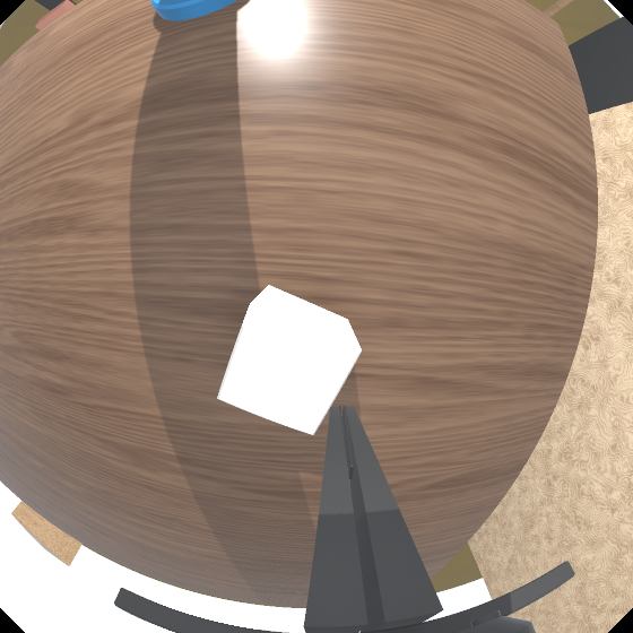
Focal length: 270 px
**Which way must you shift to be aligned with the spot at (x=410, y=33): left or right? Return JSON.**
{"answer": "right"}

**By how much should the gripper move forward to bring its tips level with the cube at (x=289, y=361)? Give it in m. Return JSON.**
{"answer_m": 0.007}

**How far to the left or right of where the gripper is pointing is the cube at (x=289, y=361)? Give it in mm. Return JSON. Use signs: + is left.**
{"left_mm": 23}

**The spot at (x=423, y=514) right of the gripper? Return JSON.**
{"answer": true}

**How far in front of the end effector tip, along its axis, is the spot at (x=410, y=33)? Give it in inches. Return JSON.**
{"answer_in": 2.4}

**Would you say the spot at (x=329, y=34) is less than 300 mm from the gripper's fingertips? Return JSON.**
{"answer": true}

